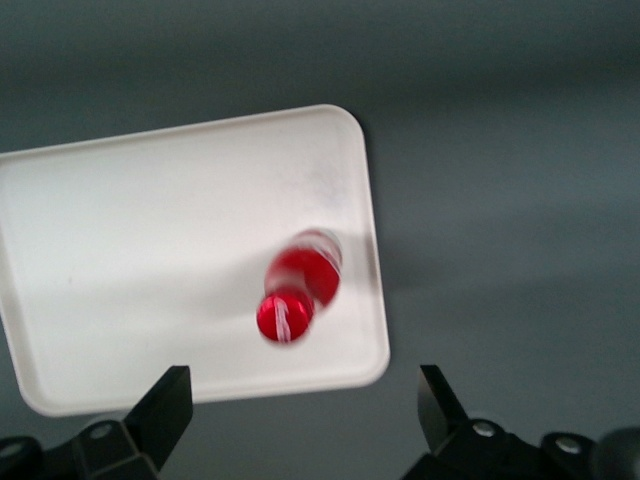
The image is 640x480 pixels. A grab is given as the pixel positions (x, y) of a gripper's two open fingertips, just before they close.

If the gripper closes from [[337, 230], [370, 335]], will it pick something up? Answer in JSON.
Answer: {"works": false, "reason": "misses"}

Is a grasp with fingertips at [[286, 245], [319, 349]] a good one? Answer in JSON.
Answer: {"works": true}

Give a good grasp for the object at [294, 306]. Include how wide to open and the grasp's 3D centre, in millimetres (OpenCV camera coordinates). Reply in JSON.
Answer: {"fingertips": [[252, 277], [336, 306]], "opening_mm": 50, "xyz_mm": [-17, 29, 219]}

